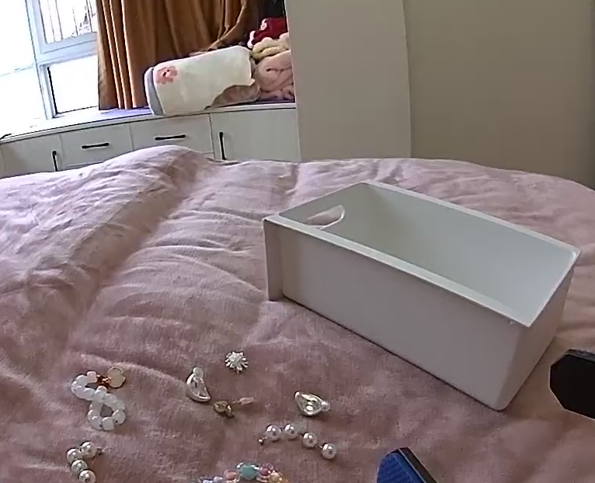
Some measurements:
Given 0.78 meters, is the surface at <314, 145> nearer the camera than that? No.
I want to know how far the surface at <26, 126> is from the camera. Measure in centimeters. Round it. 225
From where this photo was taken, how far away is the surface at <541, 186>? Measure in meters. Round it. 0.93
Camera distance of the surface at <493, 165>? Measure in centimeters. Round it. 163
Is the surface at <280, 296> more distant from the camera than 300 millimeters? Yes.
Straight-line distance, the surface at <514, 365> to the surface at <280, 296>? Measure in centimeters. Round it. 28
